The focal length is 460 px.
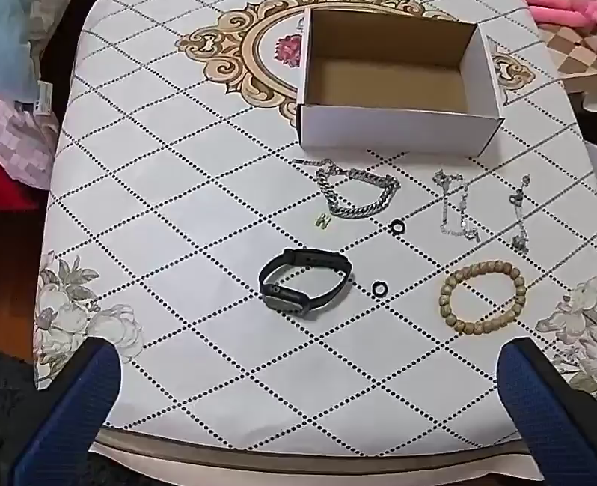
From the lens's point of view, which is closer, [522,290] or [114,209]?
[522,290]

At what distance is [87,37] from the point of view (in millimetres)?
491

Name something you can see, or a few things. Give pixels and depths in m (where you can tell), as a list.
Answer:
- small charm (517, 201): 0.416 m
- open cardboard box (399, 129): 0.392 m
- small black ring (397, 226)
- thin silver chain (455, 208)
- wooden bead bracelet (482, 297)
- chunky silver chain (352, 189)

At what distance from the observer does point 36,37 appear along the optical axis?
0.536m

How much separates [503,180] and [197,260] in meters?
0.305

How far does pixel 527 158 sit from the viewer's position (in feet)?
1.419

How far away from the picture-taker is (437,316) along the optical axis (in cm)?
38.2

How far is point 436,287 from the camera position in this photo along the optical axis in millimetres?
391

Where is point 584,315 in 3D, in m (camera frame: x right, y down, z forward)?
(0.274, 0.075, 0.377)

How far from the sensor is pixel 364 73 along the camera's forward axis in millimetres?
463

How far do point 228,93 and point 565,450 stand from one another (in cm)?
44.9

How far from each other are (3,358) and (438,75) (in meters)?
0.528

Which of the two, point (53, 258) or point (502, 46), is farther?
point (502, 46)

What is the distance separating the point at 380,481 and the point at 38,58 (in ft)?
2.228

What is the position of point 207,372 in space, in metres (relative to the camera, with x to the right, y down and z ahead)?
(-0.075, 0.109, 0.369)

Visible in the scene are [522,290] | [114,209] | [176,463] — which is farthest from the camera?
[114,209]

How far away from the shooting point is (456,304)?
385 millimetres

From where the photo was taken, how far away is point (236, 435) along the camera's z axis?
1.152ft
